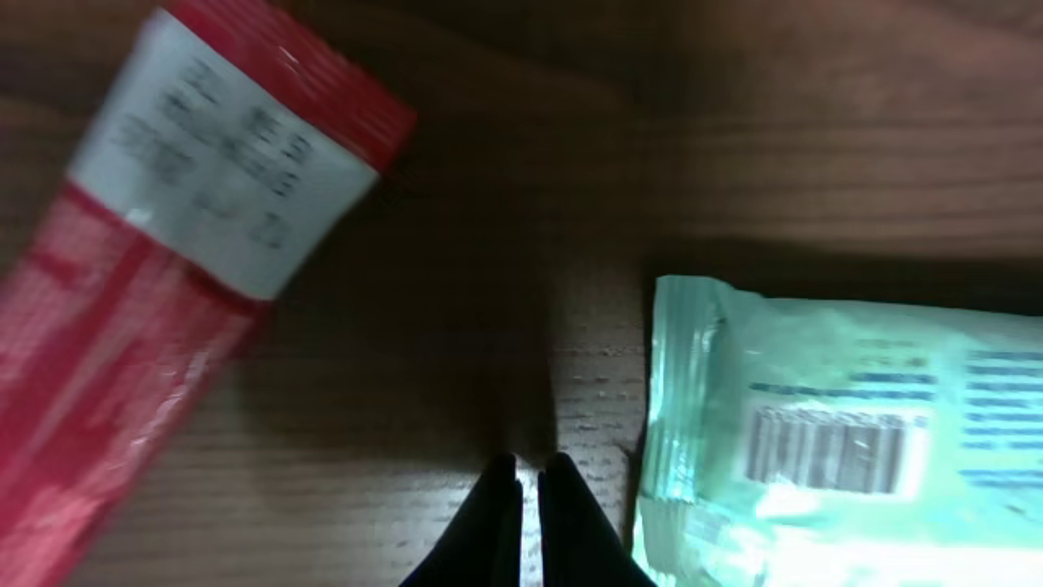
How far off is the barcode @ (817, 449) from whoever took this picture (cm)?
The depth is 8.5 cm.
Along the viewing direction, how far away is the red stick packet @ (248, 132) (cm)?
I'd estimate 6.9 cm.
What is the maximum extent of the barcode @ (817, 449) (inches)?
Estimated 1.0 in.
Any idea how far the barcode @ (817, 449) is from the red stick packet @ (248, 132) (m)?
~0.097 m
